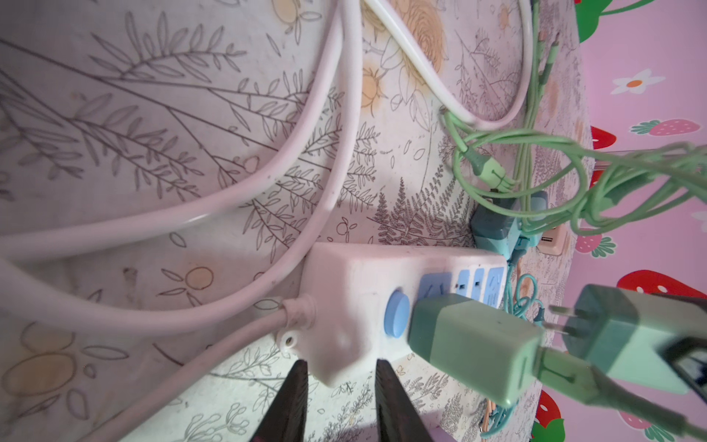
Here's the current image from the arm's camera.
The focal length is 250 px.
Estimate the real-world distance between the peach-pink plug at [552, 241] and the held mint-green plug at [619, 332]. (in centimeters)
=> 28.8 cm
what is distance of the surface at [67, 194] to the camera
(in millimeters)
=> 63 mm
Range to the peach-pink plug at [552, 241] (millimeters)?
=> 340 mm
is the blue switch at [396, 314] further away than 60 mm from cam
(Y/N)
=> Y
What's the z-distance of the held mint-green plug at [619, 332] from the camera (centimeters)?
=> 10.7 cm
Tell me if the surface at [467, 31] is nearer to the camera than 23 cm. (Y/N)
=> Y
